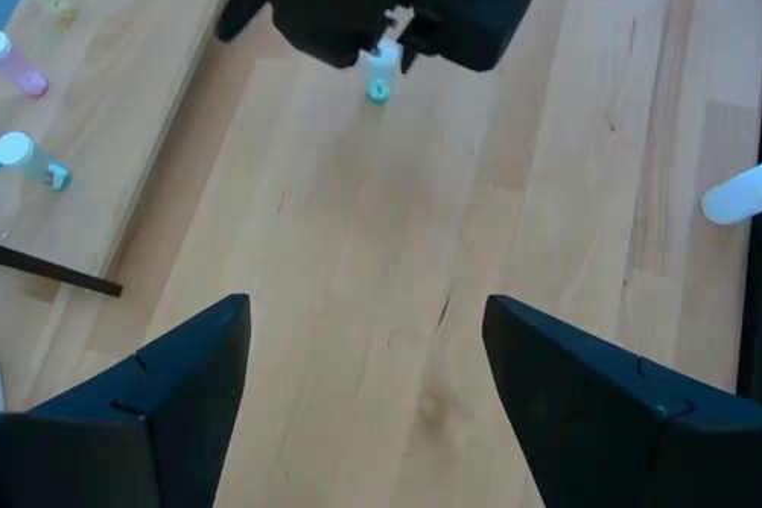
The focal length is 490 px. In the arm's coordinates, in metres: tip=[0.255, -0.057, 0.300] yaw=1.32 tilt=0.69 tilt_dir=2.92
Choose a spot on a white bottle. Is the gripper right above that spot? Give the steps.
White bottle: pixel (750, 193)
Spot straight below the gripper: (343, 391)
Gap right in the picture ≈ 0.316 m
Gap up in the picture ≈ 0.142 m
Picture right, in the arm's axes = (cos(yaw), sin(yaw)) = (cos(1.32), sin(1.32)) = (0.248, 0.969)
Picture up, in the arm's axes = (-sin(yaw), cos(yaw)) = (-0.969, 0.248)
Move = gap right × picture right + gap up × picture up = 0.316 × (0.248, 0.969) + 0.142 × (-0.969, 0.248) = (-0.059, 0.341) m
Goal = tip + move = (0.255, -0.057) + (-0.059, 0.341) = (0.196, 0.284) m
Distance to move = √((-0.059)² + 0.341²) = 0.346 m
Lined up (within 0.02 m)? 0.346 ≥ 0.02, so no
